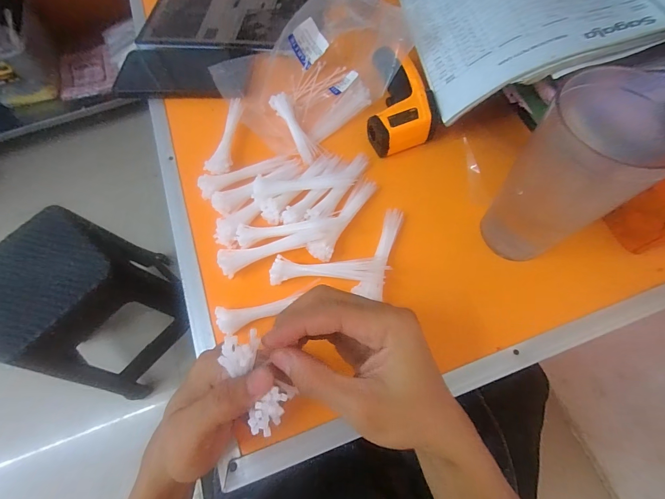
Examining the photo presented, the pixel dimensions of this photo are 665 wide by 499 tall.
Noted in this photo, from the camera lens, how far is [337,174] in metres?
0.352

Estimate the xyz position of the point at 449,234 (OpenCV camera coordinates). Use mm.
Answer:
(115, -15, 327)

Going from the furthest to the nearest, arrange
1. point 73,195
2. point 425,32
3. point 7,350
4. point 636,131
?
point 73,195
point 7,350
point 425,32
point 636,131

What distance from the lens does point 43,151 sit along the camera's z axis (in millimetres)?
1553

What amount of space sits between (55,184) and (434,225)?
192.7 centimetres

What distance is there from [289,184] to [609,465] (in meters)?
1.171

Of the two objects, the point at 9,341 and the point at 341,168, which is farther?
the point at 9,341

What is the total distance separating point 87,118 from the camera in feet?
5.228

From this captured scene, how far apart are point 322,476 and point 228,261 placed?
12.82 inches

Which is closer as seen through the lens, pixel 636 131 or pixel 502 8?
pixel 636 131

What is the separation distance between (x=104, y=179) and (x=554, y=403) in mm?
2087

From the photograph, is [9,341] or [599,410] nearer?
[9,341]

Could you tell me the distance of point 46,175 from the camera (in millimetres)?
1576

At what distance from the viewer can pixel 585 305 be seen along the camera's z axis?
292 mm

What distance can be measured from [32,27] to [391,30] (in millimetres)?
1735

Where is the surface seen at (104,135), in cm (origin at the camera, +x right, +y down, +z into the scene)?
(-111.6, -55.9, 163.3)

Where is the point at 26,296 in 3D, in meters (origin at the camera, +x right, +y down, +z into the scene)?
(-0.674, 0.103, 0.736)

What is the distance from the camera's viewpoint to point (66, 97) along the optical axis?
60.03 inches

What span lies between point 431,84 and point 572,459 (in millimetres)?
1218

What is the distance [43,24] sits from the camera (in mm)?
1370

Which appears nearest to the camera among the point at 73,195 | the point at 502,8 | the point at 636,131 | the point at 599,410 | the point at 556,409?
the point at 636,131

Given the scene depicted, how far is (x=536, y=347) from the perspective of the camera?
0.915 feet

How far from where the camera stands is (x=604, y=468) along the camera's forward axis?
0.923 metres
